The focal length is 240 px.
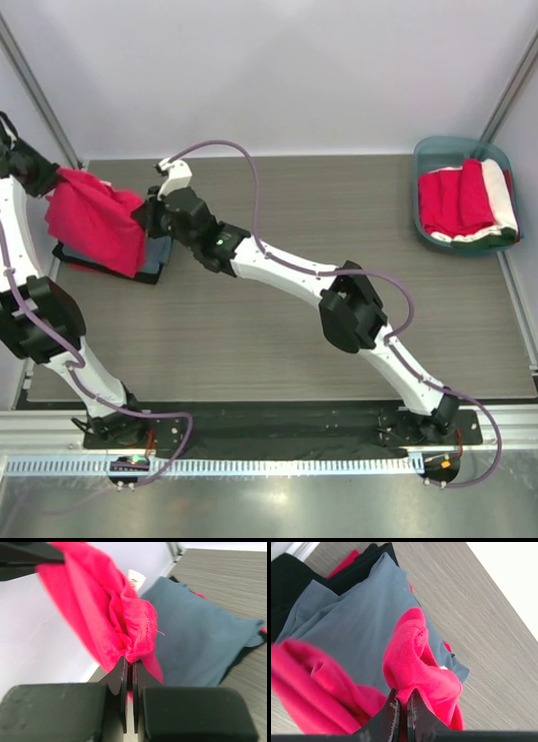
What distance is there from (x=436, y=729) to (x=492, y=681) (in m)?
0.51

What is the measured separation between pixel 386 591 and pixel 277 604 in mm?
145

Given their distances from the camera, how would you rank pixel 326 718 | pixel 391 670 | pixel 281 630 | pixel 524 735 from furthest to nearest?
pixel 281 630
pixel 326 718
pixel 391 670
pixel 524 735

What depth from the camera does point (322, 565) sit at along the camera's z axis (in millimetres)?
370

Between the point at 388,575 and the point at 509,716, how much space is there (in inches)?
18.44

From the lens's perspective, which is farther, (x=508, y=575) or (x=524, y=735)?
(x=508, y=575)

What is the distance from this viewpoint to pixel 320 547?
1.205 feet

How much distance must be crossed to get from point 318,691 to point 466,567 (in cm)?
40.8

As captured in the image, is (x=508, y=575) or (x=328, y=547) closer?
(x=328, y=547)

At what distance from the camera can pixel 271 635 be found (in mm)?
298

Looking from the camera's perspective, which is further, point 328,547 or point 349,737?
point 328,547

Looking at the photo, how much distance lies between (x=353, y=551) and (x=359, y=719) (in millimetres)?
295

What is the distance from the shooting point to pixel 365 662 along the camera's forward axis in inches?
13.38

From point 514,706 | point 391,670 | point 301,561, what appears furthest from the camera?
point 514,706

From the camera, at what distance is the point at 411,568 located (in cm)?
43.5

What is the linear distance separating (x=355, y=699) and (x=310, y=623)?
167mm

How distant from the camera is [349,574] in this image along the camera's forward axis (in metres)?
0.33

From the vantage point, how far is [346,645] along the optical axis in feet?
1.05

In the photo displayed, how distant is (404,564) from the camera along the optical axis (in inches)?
16.86

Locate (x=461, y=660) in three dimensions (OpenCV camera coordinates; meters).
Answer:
(0.119, 0.038, 0.502)

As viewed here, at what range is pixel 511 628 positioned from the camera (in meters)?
0.56

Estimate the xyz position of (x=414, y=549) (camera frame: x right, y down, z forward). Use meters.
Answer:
(0.017, -0.160, 0.434)

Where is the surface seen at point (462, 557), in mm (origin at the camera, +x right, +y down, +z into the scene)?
(112, -164, 480)
